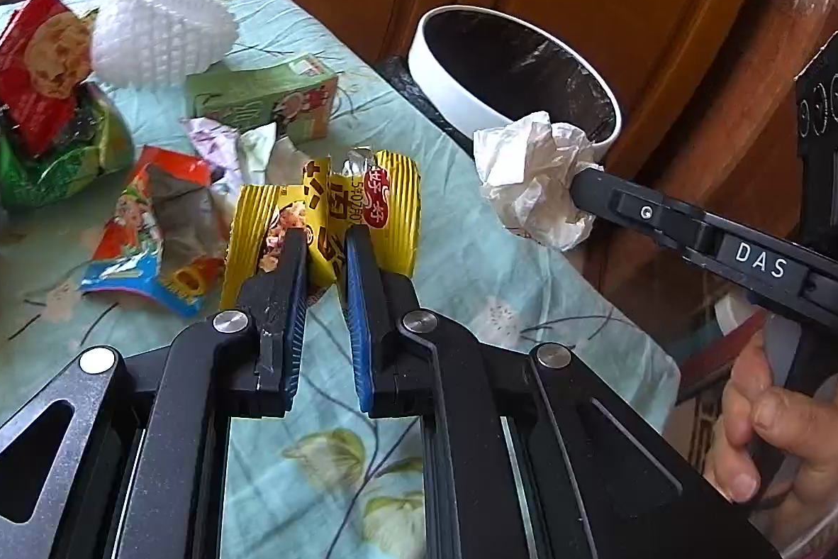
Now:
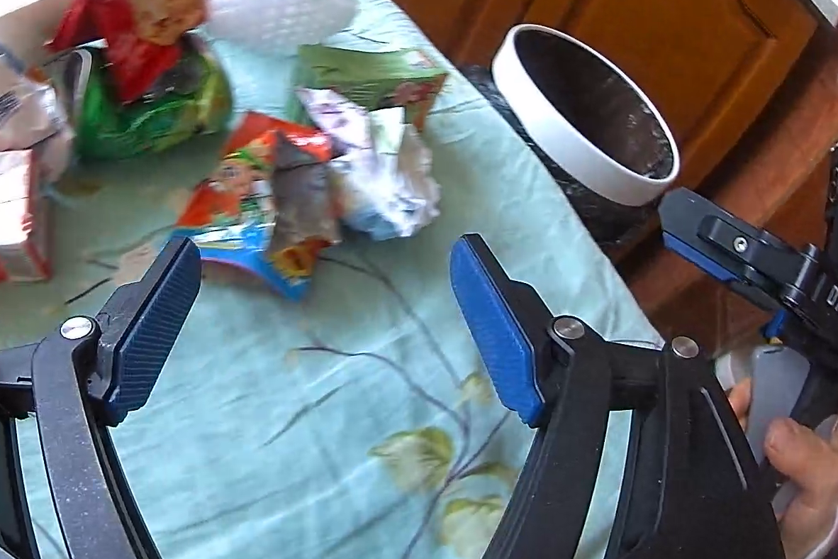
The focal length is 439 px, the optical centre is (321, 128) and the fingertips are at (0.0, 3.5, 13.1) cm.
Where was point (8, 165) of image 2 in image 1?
out of view
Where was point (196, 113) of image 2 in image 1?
[97, 156]
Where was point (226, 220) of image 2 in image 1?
[130, 250]
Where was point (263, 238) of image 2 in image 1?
[156, 264]
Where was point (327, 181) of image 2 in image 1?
[211, 203]
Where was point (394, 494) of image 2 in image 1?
[309, 494]
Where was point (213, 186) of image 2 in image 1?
[117, 221]
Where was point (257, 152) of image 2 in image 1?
[137, 188]
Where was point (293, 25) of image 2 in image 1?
[169, 60]
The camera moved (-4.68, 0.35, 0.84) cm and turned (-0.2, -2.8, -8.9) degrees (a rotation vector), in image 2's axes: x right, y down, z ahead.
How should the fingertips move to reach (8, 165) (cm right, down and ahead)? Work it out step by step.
Same point in image 1: out of view, so can't triangulate
Depth by eye ≈ 14.3 cm
Right of the camera ≈ -12.5 cm
Down from the camera ≈ 1.5 cm
From the fingertips = (right, down, depth) - fingertips = (-12.5, 1.5, 14.3) - (0.0, 3.5, 13.1) = (-12.5, -2.0, 1.2) cm
Between the fingers? no
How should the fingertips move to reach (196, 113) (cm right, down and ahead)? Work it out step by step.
Same point in image 1: (97, 156)
Lens distortion: too large to triangulate
Depth by eye ≈ 19.5 cm
Right of the camera ≈ -5.7 cm
Down from the camera ≈ -0.7 cm
From the fingertips = (right, down, depth) - fingertips = (-5.7, -0.7, 19.5) - (0.0, 3.5, 13.1) = (-5.7, -4.2, 6.4) cm
Between the fingers? no
